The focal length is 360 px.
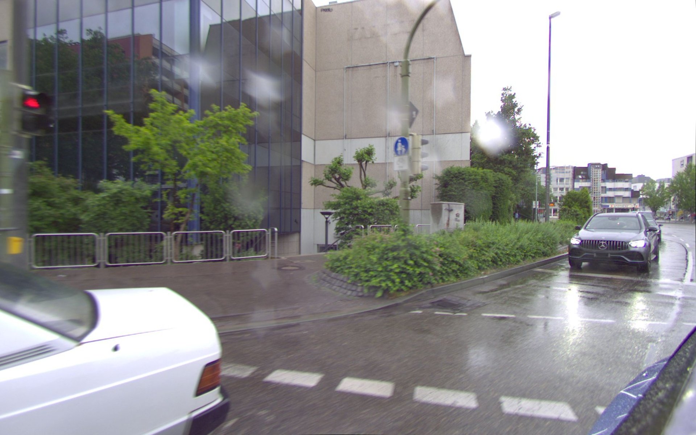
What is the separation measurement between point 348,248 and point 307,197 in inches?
642

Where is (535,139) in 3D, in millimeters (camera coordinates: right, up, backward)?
(17040, 6339, -31964)

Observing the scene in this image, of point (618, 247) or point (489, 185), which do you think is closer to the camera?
point (618, 247)

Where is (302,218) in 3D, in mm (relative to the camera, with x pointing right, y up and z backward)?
(-2621, -323, -23373)

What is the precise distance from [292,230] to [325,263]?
1433 centimetres

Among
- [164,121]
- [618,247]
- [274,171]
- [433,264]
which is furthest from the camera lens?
[274,171]

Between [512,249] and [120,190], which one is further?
[512,249]

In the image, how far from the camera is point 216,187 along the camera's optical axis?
1071 cm

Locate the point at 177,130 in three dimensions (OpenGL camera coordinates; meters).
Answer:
(-4.37, 2.10, -9.47)

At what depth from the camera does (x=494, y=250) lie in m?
9.51

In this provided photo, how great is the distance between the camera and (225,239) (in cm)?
1007

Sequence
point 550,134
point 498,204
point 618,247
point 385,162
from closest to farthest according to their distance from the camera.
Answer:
point 618,247 < point 550,134 < point 498,204 < point 385,162

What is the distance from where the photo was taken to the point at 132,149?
887 centimetres

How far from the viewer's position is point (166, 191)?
32.4 feet

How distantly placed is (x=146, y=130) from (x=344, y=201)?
24.3ft

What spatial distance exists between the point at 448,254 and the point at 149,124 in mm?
8500

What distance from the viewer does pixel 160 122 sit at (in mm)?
9368

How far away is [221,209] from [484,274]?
7341mm

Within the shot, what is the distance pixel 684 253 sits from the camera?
535 inches

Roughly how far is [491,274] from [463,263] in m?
0.82

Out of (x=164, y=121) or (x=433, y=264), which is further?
(x=164, y=121)

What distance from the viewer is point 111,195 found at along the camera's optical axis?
363 inches

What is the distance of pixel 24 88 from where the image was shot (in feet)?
14.7
